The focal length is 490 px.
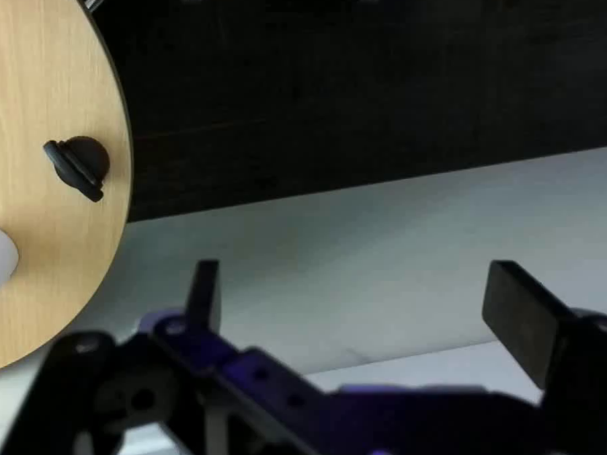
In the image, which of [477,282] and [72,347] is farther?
[477,282]

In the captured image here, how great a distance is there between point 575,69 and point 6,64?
1595 mm

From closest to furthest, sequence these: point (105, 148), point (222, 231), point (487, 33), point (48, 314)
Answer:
point (105, 148) → point (48, 314) → point (222, 231) → point (487, 33)

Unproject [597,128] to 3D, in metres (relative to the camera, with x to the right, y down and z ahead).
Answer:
(0.938, -0.320, 1.674)

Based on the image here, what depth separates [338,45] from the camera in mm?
1421

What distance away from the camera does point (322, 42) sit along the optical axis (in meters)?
1.409

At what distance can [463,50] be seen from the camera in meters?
1.506

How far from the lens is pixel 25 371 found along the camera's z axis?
764 mm

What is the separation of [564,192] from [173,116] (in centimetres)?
101.6

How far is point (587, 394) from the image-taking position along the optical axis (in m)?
0.091

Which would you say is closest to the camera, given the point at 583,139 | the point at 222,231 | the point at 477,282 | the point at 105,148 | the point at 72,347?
the point at 72,347

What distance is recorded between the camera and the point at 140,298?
3.084ft

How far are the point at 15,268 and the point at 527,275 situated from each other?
0.728 meters

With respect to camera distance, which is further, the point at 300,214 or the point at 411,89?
the point at 411,89

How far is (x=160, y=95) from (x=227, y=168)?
28.3cm

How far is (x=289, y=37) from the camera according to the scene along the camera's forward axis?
138.2 centimetres

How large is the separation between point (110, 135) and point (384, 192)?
32.11 inches

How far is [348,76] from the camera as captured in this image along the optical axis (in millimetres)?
1458

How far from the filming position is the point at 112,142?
64.9cm

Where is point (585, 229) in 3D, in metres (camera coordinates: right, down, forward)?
(0.552, 0.004, 1.030)

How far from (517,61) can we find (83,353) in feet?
5.537

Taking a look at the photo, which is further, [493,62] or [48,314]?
[493,62]

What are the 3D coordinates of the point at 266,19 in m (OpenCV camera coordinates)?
(-0.104, -0.575, 1.353)
